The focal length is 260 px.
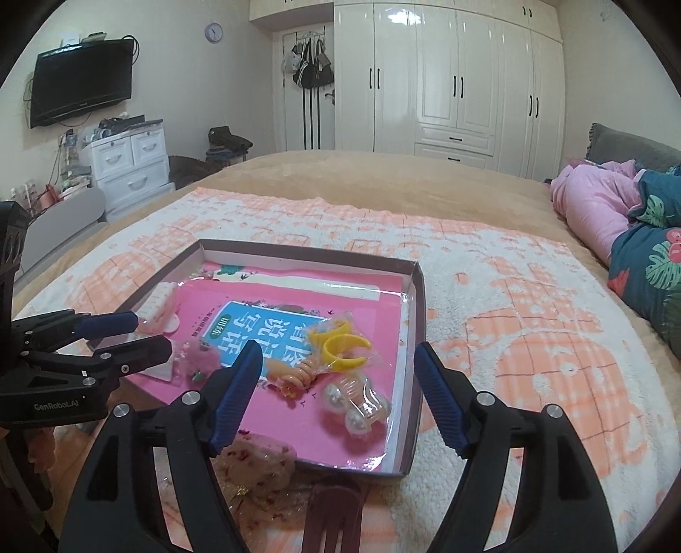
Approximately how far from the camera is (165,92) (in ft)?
4.249

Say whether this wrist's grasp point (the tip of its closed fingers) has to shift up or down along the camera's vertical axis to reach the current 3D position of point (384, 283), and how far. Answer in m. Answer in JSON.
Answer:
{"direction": "up", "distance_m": 0.031}

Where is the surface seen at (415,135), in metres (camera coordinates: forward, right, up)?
(2.130, 0.734, 1.364)

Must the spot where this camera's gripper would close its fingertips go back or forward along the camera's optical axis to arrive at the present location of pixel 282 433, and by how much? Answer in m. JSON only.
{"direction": "forward", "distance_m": 0.031}

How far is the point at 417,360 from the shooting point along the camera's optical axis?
0.108 metres

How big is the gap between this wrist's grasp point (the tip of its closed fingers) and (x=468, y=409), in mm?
73

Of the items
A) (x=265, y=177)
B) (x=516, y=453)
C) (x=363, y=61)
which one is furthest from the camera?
(x=363, y=61)

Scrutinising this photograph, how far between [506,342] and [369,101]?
255.5cm

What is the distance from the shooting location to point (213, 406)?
6.9cm

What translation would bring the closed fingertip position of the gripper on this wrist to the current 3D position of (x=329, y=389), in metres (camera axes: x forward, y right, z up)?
(0.035, -0.007, -0.037)

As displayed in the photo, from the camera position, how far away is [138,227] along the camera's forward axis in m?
0.476

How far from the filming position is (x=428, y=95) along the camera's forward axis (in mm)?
1868

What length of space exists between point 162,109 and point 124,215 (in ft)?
3.305

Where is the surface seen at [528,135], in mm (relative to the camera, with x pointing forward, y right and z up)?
(1715, 1825, 1386)

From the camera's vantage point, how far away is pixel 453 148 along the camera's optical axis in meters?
2.077

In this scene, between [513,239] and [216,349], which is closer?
[216,349]

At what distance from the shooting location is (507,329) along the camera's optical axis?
0.235 meters

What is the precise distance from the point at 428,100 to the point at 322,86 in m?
1.295

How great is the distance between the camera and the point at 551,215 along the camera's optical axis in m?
0.646

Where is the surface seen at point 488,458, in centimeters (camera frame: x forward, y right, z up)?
(4.7, 3.9, -4.6)

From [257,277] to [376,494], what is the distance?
272mm

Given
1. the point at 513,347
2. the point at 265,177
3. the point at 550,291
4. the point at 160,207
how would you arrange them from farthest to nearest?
the point at 265,177 > the point at 160,207 > the point at 550,291 > the point at 513,347

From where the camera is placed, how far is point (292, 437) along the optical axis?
15.9cm

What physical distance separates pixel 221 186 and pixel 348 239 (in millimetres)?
570

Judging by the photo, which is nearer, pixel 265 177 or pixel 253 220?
pixel 253 220

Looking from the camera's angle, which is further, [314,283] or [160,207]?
[160,207]

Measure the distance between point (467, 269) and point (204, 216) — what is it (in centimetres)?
52.2
